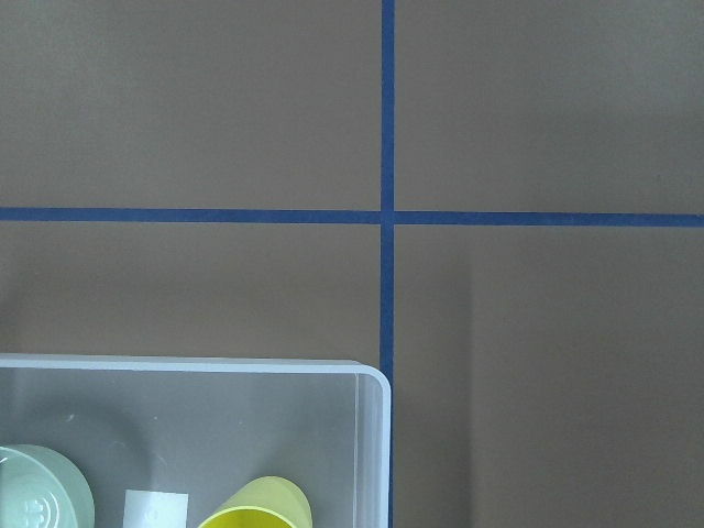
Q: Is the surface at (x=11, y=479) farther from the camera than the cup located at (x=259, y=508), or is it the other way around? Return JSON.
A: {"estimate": "surface at (x=11, y=479)"}
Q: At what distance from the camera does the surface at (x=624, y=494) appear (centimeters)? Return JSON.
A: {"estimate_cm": 36.6}
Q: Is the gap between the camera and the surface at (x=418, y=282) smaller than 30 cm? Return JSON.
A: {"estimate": false}
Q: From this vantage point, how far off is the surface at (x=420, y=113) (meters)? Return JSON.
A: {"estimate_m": 0.386}
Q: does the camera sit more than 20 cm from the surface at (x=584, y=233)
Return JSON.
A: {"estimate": true}
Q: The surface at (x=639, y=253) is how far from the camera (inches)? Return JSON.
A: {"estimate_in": 14.9}
